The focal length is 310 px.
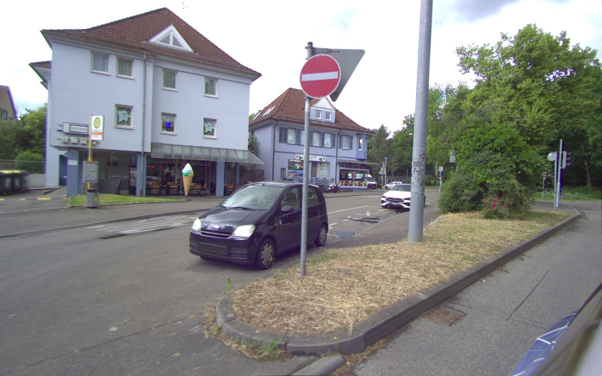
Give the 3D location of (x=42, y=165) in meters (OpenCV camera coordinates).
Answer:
(-22.44, -1.56, 27.45)

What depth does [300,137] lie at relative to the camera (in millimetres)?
34093

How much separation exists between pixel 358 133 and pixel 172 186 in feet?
79.1

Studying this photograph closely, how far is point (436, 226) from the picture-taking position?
9220mm

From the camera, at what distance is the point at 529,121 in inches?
696

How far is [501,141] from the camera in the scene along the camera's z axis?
464 inches

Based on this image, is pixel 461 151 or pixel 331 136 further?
pixel 331 136

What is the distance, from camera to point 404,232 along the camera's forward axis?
857 cm

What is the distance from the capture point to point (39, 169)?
89.3ft

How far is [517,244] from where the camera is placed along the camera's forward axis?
6892 mm

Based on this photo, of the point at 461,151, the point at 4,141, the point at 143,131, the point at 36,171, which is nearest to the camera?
the point at 461,151

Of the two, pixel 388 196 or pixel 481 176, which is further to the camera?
pixel 388 196

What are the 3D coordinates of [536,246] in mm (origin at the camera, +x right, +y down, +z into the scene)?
(5790, 1438, 7528)

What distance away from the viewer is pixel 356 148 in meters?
38.1

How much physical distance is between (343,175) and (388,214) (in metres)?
29.3

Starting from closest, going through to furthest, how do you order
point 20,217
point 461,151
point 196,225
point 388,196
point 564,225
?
1. point 196,225
2. point 20,217
3. point 564,225
4. point 461,151
5. point 388,196

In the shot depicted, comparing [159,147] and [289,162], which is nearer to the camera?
[159,147]

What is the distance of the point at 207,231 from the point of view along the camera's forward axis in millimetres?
5362

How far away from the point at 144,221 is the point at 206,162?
14979 millimetres

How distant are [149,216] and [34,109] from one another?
3995 cm

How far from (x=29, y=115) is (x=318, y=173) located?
35.1 m

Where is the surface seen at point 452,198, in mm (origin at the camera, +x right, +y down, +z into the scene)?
(6593, 559, 13155)

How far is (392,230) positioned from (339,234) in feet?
5.03
